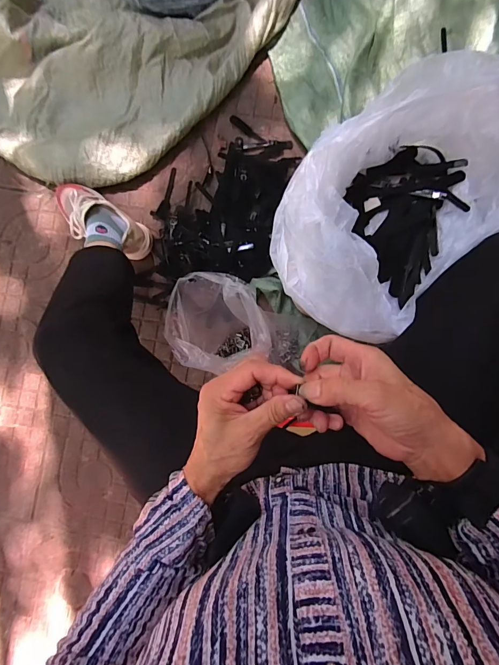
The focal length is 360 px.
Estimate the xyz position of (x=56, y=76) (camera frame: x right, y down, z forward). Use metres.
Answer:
(-0.441, -0.587, 0.877)

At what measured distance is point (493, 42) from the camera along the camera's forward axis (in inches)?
32.37

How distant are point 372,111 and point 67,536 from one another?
99.9 centimetres

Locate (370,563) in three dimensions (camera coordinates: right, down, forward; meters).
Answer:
(0.072, 0.137, 0.206)

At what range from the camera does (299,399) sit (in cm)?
27.2

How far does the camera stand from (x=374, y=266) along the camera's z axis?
458mm

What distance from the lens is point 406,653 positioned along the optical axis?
16.3 cm

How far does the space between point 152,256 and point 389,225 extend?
534 millimetres

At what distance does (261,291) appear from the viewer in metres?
0.77

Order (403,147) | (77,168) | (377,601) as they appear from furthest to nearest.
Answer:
(77,168) → (403,147) → (377,601)

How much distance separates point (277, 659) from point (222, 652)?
0.03 meters

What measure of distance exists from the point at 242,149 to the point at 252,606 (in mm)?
873

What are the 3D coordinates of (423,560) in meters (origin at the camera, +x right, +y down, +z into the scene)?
(0.108, 0.140, 0.214)

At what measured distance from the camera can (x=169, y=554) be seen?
282 mm

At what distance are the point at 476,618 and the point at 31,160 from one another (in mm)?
1054

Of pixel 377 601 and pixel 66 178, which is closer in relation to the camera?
pixel 377 601

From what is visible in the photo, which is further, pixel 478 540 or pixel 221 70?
pixel 221 70

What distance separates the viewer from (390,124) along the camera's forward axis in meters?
0.47

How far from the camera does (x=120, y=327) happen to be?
0.52 meters

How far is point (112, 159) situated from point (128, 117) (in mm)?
136

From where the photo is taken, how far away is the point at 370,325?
457 mm

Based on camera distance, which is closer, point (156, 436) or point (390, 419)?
point (390, 419)

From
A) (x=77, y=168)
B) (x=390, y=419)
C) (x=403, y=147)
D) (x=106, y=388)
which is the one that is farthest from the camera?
(x=77, y=168)
